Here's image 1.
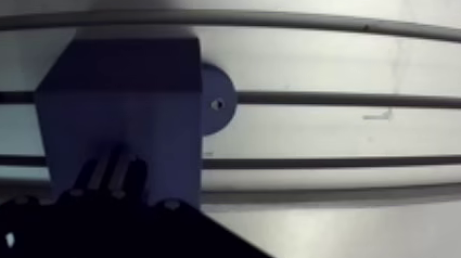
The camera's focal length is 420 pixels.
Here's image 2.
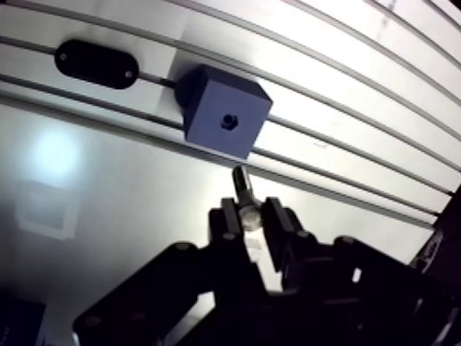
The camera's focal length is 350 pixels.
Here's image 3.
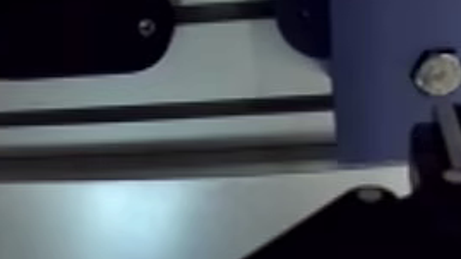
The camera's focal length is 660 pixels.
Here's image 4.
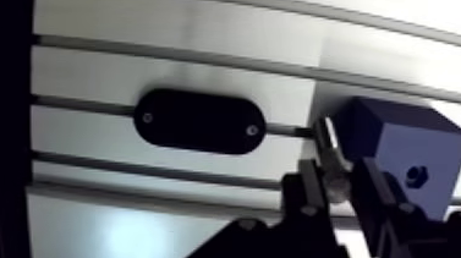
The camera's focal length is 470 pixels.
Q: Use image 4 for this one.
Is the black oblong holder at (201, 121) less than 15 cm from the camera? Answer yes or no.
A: no
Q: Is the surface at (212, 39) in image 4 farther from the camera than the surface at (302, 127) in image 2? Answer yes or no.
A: no
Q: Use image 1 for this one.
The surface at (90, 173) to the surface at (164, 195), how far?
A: 5.0 cm
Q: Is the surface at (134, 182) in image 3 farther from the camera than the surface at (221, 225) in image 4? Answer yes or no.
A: no
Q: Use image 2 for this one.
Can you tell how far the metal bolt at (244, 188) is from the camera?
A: 19.2 cm
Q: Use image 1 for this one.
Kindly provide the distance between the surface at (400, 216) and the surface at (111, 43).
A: 24.9 cm
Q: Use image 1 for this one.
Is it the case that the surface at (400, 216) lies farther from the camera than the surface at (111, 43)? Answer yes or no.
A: yes
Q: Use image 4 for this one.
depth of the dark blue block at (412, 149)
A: 31.4 cm
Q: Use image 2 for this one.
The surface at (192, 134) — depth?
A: 37.7 cm
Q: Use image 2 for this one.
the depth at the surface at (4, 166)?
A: 41.7 cm
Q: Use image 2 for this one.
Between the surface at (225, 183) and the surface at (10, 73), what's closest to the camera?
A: the surface at (10, 73)
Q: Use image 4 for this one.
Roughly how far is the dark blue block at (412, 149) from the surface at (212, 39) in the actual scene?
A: 16.9 cm
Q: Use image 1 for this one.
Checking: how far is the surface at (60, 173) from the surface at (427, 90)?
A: 23.4 cm
